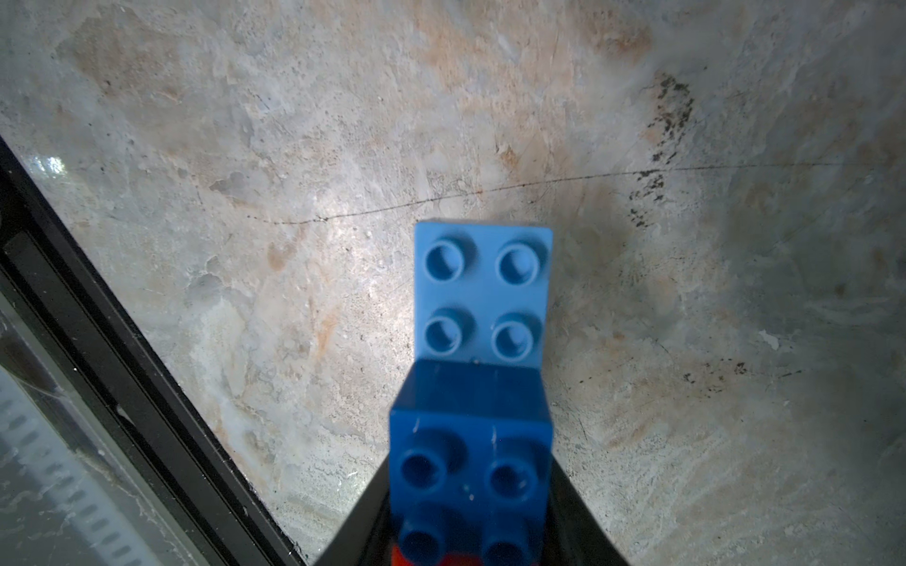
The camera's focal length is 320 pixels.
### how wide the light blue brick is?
Roughly 3.0 cm.

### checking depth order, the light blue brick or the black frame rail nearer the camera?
The light blue brick, by the look of it.

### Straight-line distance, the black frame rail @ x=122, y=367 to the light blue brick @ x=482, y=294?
23.2 cm

